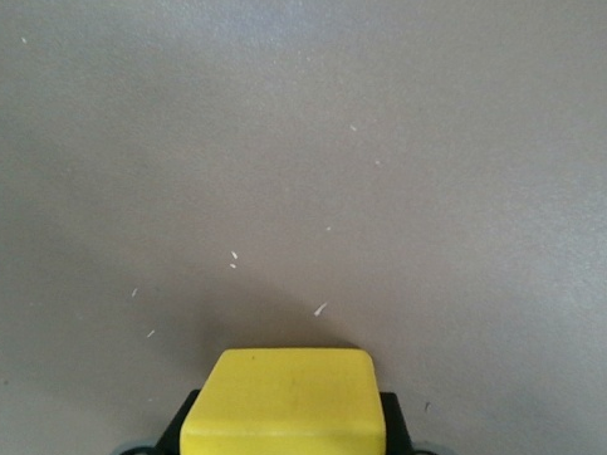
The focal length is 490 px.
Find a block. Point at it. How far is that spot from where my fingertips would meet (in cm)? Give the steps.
Where the fingertips would meet: at (296, 419), depth ~ 16.4 cm
Block: at (282, 434), depth ~ 11.3 cm
Forward = object depth - fingertip depth = 11.3 - 16.4 = -5.1 cm
Right of the fingertips ~ 0.0 cm
Down from the fingertips ~ -1.5 cm
Distance = sqrt(forward**2 + right**2 + down**2) = sqrt((-5.1)**2 + 0.0**2 + (-1.5)**2) = 5.3 cm
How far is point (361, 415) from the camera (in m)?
0.118
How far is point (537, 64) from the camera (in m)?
0.147
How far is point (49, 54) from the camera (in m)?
0.145
